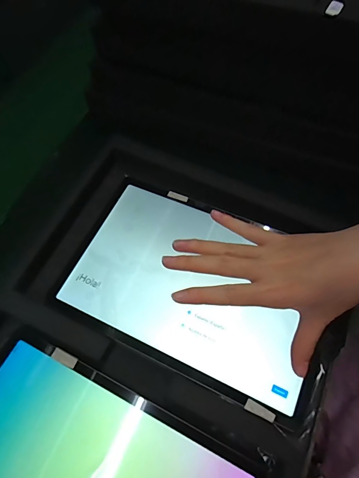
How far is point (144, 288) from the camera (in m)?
0.307
